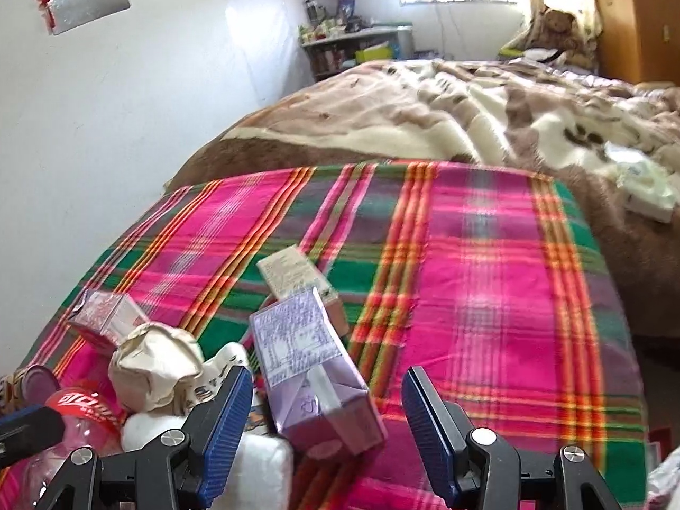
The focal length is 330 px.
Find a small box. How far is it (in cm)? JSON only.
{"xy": [318, 394], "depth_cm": 11.8}
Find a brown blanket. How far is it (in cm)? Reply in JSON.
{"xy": [511, 120], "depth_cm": 52.0}
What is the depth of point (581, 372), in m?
0.13
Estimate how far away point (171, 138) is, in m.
1.22
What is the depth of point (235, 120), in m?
1.52
